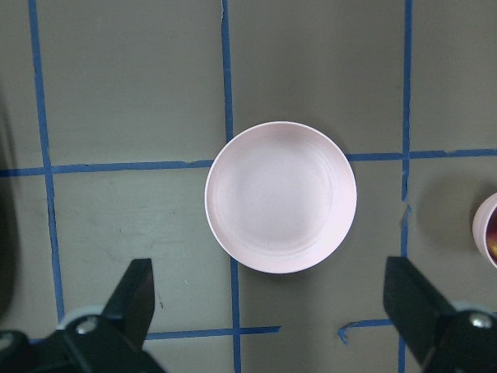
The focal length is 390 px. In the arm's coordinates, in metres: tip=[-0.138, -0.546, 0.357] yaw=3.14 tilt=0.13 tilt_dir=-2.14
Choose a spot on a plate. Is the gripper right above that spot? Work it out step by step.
Plate: pixel (280, 191)
Going straight down, the gripper lands at: (236, 178)
Gap right in the image ≈ 0.059 m
Gap up in the image ≈ -0.020 m
Image right, in the arm's axes = (cos(yaw), sin(yaw)) = (cos(3.14), sin(3.14)) = (-1.000, 0.002)
Image up, in the arm's axes = (-sin(yaw), cos(yaw)) = (-0.002, -1.000)
Move = gap right × image right + gap up × image up = 0.059 × (-1.000, 0.002) + (-0.020) × (-0.002, -1.000) = (-0.059, 0.020) m
Target = tip + move = (-0.138, -0.546) + (-0.059, 0.020) = (-0.197, -0.526) m
Length of the move = √((-0.059)² + 0.020²) = 0.062 m
Lined up (within 0.02 m)? 0.062 ≥ 0.02, so no
